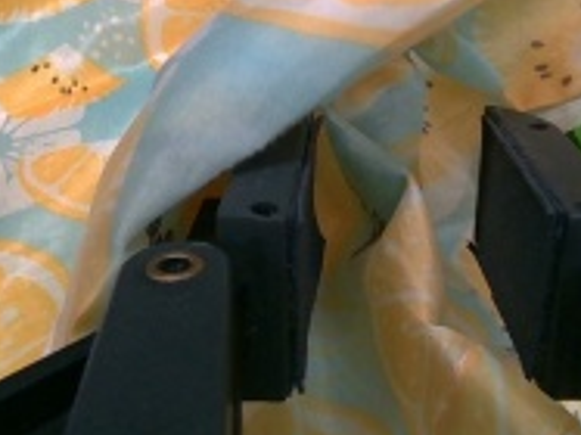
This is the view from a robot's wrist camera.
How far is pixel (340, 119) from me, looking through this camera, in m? about 0.102 m
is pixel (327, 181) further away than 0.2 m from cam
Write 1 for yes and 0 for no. 0
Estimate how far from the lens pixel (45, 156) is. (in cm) about 15.6 cm
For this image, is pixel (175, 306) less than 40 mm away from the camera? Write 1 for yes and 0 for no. 0
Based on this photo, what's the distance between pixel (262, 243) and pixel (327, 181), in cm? about 2.9 cm
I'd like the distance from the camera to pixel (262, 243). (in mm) about 78 mm
